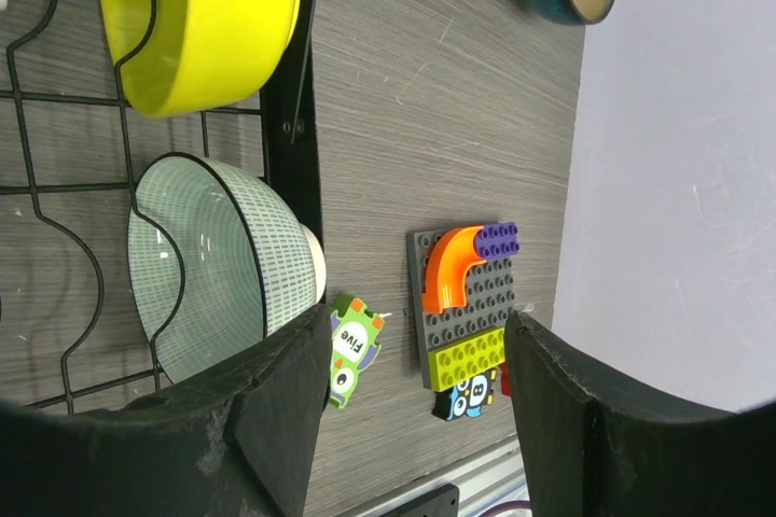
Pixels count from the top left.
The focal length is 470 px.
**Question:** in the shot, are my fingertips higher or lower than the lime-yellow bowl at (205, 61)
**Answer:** lower

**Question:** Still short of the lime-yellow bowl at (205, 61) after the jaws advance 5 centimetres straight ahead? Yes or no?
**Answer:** yes

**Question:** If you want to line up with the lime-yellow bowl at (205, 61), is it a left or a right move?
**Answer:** left

